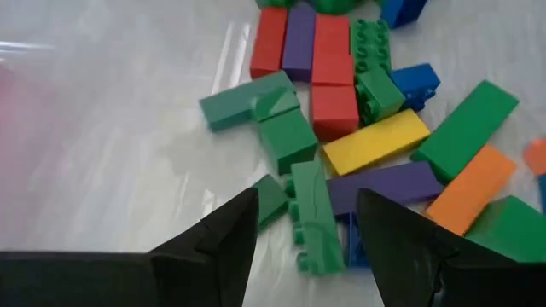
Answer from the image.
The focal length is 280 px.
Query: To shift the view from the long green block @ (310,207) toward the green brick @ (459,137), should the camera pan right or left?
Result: right
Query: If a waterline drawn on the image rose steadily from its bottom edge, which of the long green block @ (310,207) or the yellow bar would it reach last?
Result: the yellow bar
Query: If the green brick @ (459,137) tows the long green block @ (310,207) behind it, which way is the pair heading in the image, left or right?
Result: right
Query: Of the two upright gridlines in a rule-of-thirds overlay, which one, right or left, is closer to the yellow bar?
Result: right
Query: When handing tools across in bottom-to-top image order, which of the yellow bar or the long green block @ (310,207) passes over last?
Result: the yellow bar
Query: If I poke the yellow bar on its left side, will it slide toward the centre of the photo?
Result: no
